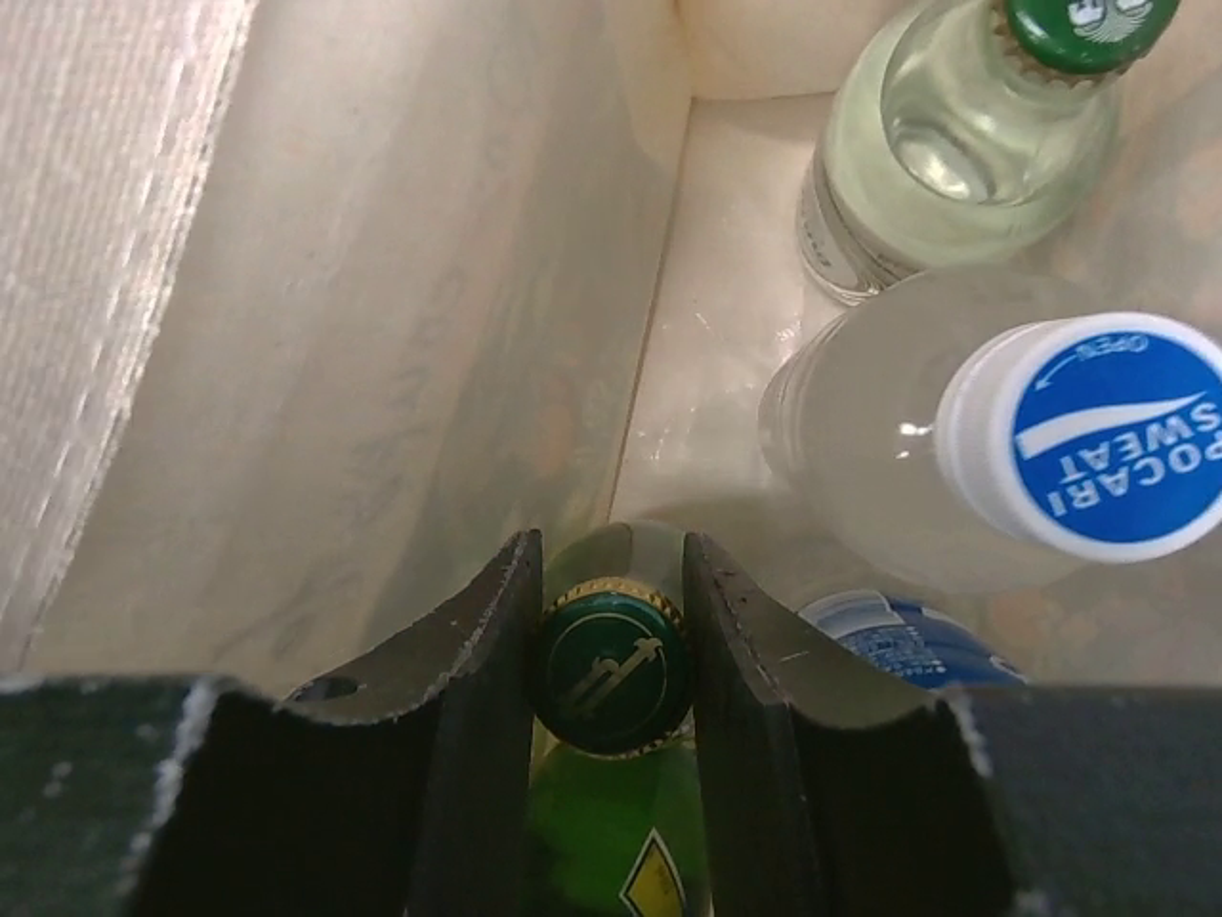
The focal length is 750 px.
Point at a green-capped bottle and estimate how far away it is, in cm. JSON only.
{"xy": [969, 134], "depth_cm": 14.5}
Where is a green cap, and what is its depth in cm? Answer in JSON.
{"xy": [608, 667], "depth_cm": 12.1}
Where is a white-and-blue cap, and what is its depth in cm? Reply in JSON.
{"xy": [1079, 425], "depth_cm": 8.6}
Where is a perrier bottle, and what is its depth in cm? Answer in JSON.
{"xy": [613, 810], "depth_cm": 22.1}
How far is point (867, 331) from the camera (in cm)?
13.5
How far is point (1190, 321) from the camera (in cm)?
14.9
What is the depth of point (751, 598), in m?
0.11
